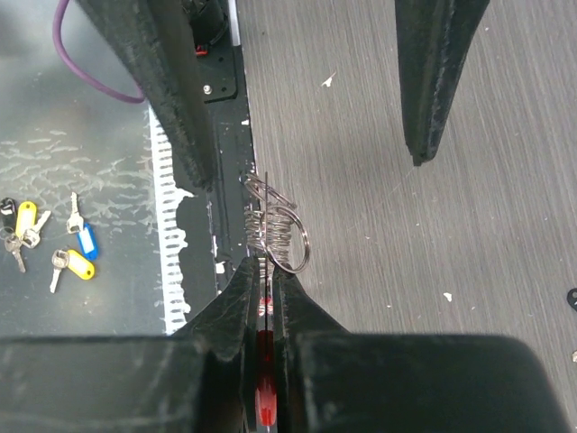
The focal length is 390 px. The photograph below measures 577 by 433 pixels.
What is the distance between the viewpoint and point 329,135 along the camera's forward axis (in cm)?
45.8

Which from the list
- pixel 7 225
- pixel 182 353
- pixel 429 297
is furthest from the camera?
pixel 7 225

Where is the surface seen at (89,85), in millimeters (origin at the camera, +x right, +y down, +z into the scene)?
(-264, -174, 508)

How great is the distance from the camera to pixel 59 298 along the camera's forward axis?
47.1 centimetres

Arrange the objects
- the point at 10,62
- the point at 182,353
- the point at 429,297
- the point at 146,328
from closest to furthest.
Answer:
the point at 182,353, the point at 429,297, the point at 146,328, the point at 10,62

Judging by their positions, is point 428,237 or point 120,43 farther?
point 428,237

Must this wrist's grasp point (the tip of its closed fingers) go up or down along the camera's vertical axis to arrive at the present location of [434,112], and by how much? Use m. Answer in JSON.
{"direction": "up", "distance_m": 0.051}

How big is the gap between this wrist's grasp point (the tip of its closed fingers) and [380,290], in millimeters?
305

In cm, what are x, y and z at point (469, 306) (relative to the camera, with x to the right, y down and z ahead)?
(19.1, 9.5, 41.5)

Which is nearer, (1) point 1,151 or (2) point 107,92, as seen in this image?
(2) point 107,92

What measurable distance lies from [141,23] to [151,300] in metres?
0.41

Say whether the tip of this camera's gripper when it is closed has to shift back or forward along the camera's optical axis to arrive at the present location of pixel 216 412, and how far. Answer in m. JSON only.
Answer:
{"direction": "back", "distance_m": 0.100}

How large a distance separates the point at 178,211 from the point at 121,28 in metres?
0.39

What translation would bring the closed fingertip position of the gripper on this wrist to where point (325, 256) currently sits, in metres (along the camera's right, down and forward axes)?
(0.049, 0.025, 0.291)

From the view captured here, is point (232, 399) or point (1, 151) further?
point (1, 151)

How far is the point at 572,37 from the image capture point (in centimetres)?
44.0

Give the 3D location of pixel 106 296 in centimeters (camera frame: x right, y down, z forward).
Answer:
(-22.1, 9.7, 46.4)

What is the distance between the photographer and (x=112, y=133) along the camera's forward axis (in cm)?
49.2

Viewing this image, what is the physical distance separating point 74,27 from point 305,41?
1.052ft

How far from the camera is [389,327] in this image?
0.42 metres

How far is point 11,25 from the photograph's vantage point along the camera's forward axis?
53.7 cm

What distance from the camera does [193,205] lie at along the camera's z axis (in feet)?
1.52

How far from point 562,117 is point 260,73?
0.34 m

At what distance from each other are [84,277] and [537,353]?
512 mm

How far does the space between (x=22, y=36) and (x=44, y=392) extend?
668mm

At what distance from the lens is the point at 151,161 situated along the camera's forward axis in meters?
0.48

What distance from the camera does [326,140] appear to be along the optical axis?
1.503 ft
